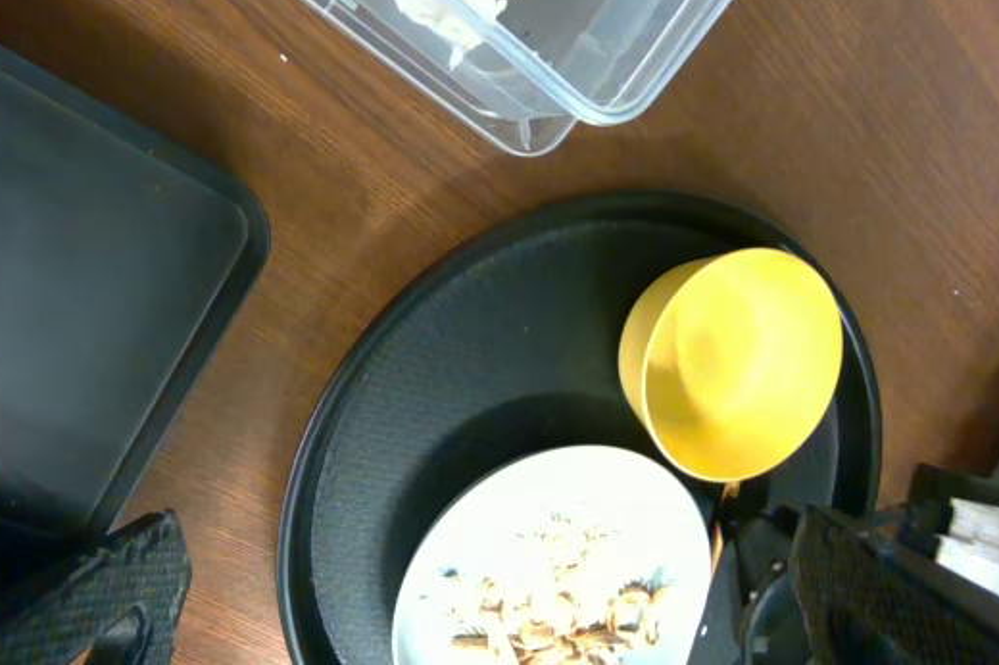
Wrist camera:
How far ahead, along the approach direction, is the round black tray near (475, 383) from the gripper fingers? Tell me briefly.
Looks like 0.202 meters.
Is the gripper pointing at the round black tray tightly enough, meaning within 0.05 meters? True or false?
False.
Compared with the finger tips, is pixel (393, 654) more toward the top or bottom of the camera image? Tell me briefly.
Pixel (393, 654) is closer to the bottom edge than the finger tips.
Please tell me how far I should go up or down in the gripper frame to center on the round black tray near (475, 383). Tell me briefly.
The gripper should go 0.097 meters down.
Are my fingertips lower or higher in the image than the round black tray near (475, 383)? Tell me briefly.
The fingertips are lower in the image.
